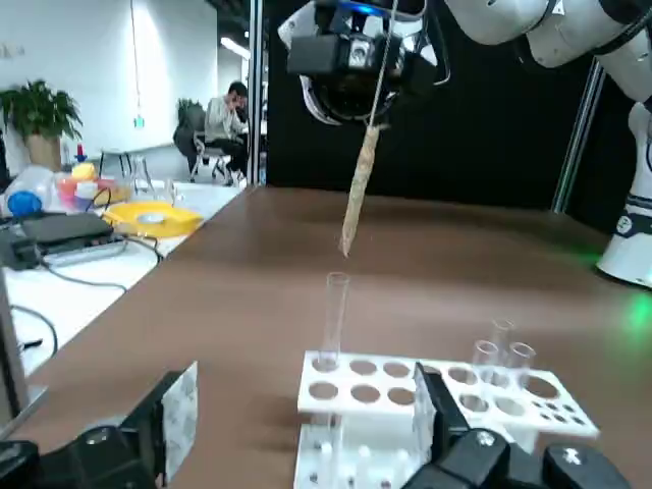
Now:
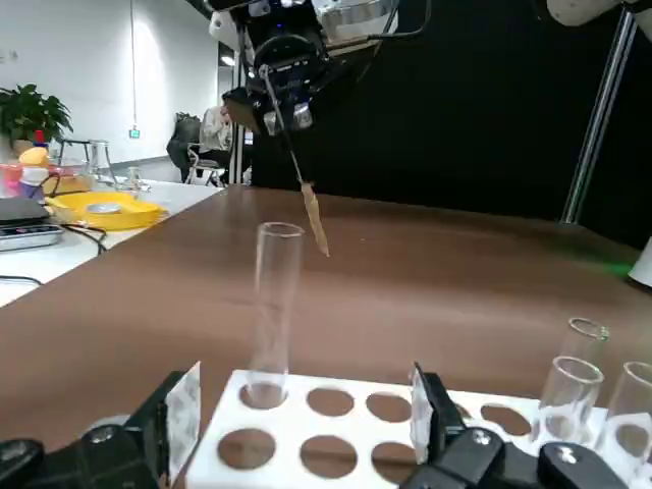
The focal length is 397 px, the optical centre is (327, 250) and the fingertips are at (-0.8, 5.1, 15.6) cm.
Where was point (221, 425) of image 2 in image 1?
[306, 380]
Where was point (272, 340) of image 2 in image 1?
[332, 333]
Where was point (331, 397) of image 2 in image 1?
[362, 365]
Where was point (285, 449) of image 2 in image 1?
[341, 391]
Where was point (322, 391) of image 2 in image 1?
[357, 362]
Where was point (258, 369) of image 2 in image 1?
[324, 349]
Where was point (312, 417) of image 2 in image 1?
[354, 375]
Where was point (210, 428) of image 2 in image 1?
[301, 383]
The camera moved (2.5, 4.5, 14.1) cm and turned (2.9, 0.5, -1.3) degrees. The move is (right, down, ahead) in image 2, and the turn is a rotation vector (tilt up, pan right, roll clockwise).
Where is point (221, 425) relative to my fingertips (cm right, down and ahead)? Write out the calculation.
Same point in image 1: (306, 380)
Lens distortion: small
With the camera's turn undone = (306, 380) rotated by (-2.9, -0.5, 1.3) degrees = (299, 402)
Shift in x = 299 − 221 = 78 px
Pixels from centre = 299 − 327 = -28 px
Depth = (focal length × move right − pixels from centre × move ahead) ÷ shift = (397 × 2.5 − (-28) × 14.1) ÷ 78 = (992.5 − (-394.8)) ÷ 78 = 1387.3 ÷ 78 = 17.8 cm
Right of the camera = (x − centre x) × depth ÷ focal length = (221 − 327) × 17.8 ÷ 397 = -4.8 cm
Down from the camera = (y − centre y) × depth ÷ focal length = (425 − 250) × 17.8 ÷ 397 = 7.8 cm
From the fingertips = (right, down, depth) − fingertips = (-4.8, 7.8, 17.8) − (-0.8, 5.1, 15.6) = (-4.0, 2.7, 2.2) cm
Between the fingers? no
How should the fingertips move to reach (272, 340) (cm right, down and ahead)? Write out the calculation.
Same point in image 1: (332, 333)
Lens distortion: small
With the camera's turn undone = (332, 333) rotated by (-2.9, -0.5, 1.3) degrees = (326, 354)
Shift in x = 326 − 272 = 54 px
Pixels from centre = 326 − 327 = -1 px
Depth = (focal length × move right − pixels from centre × move ahead) ÷ shift = (397 × 2.5 − (-1) × 14.1) ÷ 54 = (992.5 − (-14.1)) ÷ 54 = 1006.6 ÷ 54 = 18.6 cm
Right of the camera = (x − centre x) × depth ÷ focal length = (272 − 327) × 18.6 ÷ 397 = -2.6 cm
Down from the camera = (y − centre y) × depth ÷ focal length = (340 − 250) × 18.6 ÷ 397 = 4.2 cm
From the fingertips = (right, down, depth) − fingertips = (-2.6, 4.2, 18.6) − (-0.8, 5.1, 15.6) = (-1.8, -0.9, 3.0) cm
Between the fingers? no
